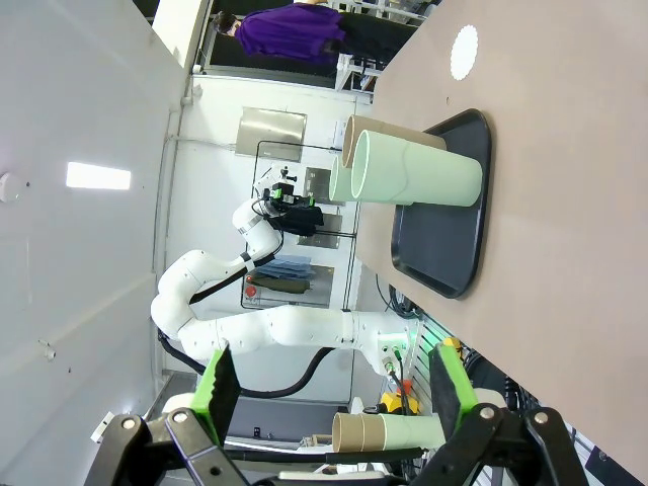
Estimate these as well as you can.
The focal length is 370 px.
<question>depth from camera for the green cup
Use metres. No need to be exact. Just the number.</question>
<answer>0.42</answer>
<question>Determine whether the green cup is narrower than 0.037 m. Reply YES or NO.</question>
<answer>NO</answer>
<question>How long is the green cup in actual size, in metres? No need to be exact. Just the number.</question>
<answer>0.17</answer>
